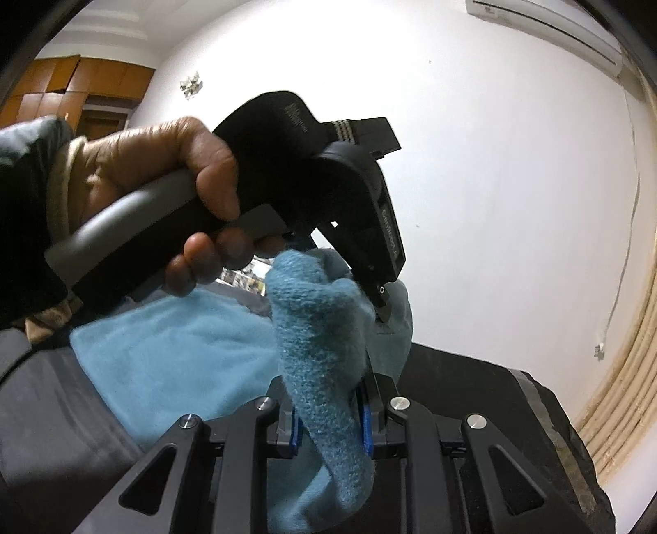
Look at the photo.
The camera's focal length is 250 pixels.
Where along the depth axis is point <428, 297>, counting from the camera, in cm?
85.3 cm

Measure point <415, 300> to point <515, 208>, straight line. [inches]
19.6 in

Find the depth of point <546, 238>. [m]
0.623 m

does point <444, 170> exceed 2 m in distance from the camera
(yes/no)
no

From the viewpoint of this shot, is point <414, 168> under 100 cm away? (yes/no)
yes

